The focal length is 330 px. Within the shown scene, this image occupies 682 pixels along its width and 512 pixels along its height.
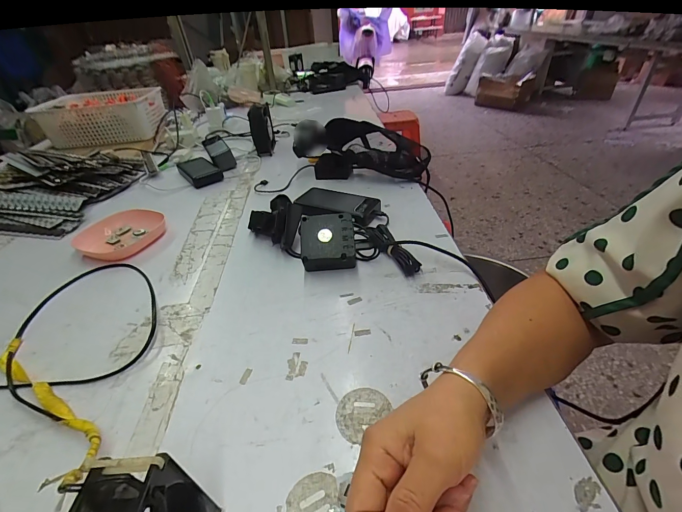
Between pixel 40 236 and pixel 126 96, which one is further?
pixel 126 96

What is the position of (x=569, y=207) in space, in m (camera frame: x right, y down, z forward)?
(1.351, -0.285, 1.923)

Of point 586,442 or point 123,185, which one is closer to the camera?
point 586,442

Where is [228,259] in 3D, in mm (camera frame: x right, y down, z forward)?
(-188, 6, 542)

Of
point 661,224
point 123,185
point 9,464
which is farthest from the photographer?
point 123,185

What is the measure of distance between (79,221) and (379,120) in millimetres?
1809

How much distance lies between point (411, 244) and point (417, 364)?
186mm

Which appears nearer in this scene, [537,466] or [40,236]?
[537,466]

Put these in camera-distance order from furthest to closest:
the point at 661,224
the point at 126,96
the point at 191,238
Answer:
the point at 126,96 > the point at 191,238 > the point at 661,224

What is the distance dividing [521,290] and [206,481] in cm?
35.6

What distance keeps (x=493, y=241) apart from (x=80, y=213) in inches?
68.69

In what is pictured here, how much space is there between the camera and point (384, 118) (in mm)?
2161

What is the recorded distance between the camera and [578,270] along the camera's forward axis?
0.314 metres

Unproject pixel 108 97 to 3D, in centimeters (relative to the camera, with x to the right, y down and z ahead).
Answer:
(-93.7, -63.9, 131.0)

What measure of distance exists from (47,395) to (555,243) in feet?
6.427

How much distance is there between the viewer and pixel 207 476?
285 mm

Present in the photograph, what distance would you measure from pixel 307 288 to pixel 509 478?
30.7cm

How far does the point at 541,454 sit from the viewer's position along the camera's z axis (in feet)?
0.907

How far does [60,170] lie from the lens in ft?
2.498

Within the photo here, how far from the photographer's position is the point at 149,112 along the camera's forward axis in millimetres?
1239

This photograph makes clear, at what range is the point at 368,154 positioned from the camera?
2.388 ft

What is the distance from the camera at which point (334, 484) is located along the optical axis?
271mm

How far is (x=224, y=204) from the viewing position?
27.99 inches
